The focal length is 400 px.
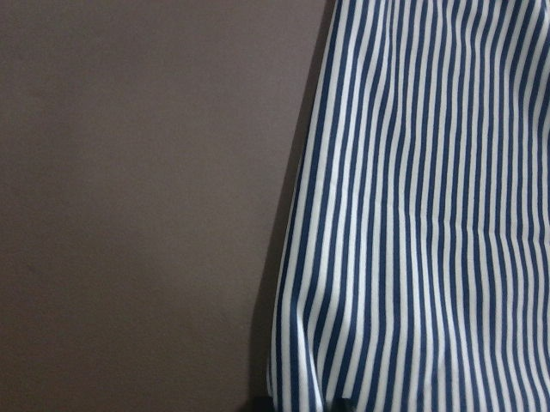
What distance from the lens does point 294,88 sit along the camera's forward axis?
18.1 cm

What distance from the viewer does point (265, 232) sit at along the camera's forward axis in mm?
166

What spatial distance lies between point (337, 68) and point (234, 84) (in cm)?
4.9

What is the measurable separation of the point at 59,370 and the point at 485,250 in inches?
7.25

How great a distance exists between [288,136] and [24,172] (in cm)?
10.4

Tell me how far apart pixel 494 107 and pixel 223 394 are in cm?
18.7

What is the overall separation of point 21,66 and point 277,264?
0.416 feet

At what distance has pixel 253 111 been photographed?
17.5 cm

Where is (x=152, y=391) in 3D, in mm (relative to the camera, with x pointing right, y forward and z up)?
(-45, 145, -67)

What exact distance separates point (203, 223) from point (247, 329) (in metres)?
0.045

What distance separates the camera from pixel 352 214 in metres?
0.173

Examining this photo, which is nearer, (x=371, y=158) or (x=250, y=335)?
(x=250, y=335)

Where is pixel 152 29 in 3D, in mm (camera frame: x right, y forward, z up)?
(-52, 170, 76)

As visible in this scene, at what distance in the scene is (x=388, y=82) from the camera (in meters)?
0.191

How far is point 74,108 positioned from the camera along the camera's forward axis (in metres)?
0.156

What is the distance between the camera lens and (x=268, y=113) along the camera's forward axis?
6.94 inches

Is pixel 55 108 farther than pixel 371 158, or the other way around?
pixel 371 158

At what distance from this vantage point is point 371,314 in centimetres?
16.5

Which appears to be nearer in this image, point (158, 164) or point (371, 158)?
point (158, 164)

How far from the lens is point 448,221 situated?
0.187 m

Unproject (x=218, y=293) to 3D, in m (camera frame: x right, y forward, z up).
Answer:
(-0.022, 0.157, -0.033)
